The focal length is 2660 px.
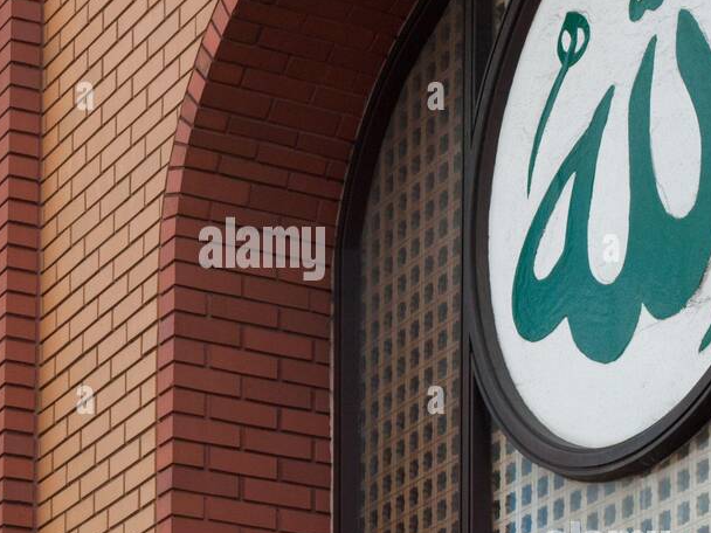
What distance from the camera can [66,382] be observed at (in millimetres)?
8103

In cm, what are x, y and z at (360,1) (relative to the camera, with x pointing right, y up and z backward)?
(1, 75, -759)

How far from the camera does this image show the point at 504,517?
22.3ft

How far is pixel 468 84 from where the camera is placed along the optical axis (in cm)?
725

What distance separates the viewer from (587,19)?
6.70m

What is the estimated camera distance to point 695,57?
619cm

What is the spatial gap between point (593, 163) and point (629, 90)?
216 mm

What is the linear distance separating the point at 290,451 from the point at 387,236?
2.23 feet

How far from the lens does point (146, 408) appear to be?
298 inches

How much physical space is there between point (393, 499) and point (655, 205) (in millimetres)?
1532

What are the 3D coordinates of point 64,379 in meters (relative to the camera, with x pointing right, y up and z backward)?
(-0.89, -0.35, -8.12)

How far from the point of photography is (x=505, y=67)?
277 inches

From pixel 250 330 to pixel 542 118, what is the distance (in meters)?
1.25

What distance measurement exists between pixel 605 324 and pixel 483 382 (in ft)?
1.87

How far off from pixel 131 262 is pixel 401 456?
1041 mm

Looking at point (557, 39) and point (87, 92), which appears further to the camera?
point (87, 92)

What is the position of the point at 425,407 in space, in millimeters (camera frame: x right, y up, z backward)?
(190, -385, -7284)

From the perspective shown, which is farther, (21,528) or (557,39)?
(21,528)

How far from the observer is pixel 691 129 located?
242 inches

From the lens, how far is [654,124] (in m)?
6.31

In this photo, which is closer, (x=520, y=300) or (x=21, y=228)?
(x=520, y=300)
